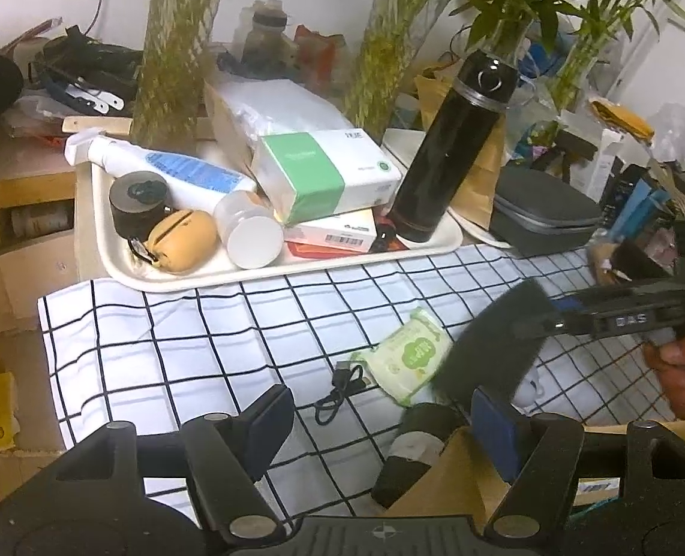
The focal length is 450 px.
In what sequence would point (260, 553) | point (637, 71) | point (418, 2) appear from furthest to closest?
point (637, 71)
point (418, 2)
point (260, 553)

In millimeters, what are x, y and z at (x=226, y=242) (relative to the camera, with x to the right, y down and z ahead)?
(-100, -31, 375)

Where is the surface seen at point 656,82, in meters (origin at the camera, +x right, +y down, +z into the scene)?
(0.987, -0.647, 1.064)

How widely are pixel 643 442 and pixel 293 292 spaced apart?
0.360 metres

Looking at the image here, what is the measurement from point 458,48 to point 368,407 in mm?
1092

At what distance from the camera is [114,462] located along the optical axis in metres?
0.081

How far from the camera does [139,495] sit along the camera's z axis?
66mm

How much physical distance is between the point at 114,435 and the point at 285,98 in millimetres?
506

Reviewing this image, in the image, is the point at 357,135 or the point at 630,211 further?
the point at 630,211

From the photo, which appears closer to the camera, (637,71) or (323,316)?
(323,316)

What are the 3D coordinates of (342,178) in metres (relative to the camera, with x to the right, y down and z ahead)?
(-0.001, -0.097, 0.428)

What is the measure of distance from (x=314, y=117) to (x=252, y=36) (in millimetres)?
402

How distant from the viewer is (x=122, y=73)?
56.1cm

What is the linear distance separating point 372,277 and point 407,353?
11.4 cm

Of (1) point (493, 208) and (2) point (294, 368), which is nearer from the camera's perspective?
(2) point (294, 368)

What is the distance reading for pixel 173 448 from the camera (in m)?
0.087

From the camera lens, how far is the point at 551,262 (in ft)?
2.031

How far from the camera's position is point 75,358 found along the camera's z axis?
291 millimetres

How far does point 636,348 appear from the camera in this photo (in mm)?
535

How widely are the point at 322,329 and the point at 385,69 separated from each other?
1.077 ft

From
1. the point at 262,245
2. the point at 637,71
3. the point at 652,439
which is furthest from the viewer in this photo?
the point at 637,71

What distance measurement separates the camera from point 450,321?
456mm

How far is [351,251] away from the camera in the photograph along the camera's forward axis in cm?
47.9
